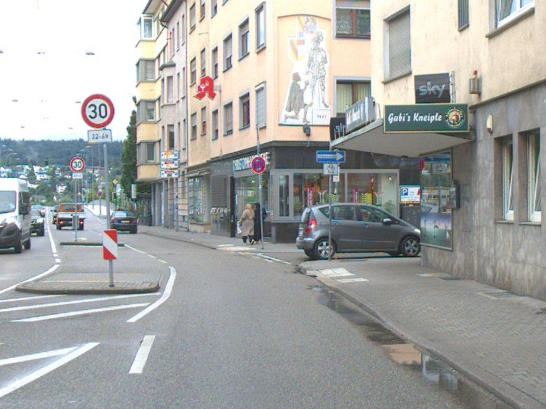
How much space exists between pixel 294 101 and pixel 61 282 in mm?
20767

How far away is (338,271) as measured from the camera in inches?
946

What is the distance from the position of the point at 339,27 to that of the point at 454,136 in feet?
74.7

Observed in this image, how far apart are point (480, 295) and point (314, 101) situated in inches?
961

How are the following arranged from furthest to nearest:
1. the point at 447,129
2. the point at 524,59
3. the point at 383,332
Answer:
the point at 447,129 > the point at 524,59 > the point at 383,332

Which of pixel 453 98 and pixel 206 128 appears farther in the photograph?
pixel 206 128

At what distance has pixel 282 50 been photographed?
39.8m

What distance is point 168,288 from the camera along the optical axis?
63.3ft

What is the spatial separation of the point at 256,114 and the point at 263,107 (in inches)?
55.9

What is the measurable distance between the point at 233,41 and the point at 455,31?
29.0 meters

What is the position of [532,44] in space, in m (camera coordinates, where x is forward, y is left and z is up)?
(15.28, -3.93, 2.31)

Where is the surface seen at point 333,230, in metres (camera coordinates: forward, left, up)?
(28.56, -1.69, -0.69)

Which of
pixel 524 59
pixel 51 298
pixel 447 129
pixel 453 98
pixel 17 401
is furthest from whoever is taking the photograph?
pixel 453 98

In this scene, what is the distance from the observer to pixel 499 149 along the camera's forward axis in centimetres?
1754

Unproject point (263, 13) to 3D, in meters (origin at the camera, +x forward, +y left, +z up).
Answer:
(41.02, 0.36, 7.37)

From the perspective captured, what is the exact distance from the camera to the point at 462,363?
390 inches

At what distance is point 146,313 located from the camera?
48.3 ft

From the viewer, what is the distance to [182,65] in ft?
219

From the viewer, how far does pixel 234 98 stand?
48520mm

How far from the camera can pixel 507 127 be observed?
55.6 ft

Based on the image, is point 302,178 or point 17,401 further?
point 302,178

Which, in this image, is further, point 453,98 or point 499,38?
point 453,98

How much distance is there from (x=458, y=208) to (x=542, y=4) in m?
5.88
